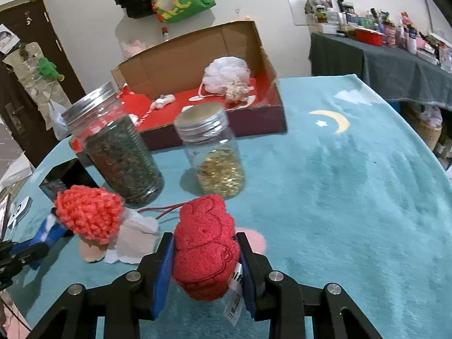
<question>In a coordinate system for this image where y increases upward, would the red plush toy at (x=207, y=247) get a higher y value than the dark-filled jar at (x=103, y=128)?</question>
<answer>no</answer>
<question>Reading the picture downward from its upper edge, which comes last, the red plush toy or the dark-filled jar?</question>
<answer>the red plush toy</answer>
<question>After rotating the image a quarter turn to the right, would the dark-filled jar sit below or above the red plush toy?</question>
<answer>above</answer>
<question>If the dark-filled jar were moved slightly leftward in the frame, would it get farther from the red plush toy in the image?</question>
<answer>yes</answer>
<question>If the red plush toy gets picked up only if it is not closer to the camera than the dark-filled jar, does the red plush toy get picked up?</question>
<answer>no</answer>
<question>With +z pointing forward from the camera, does the dark-filled jar have the greater z coordinate compared with the red plush toy?</question>
<answer>yes</answer>
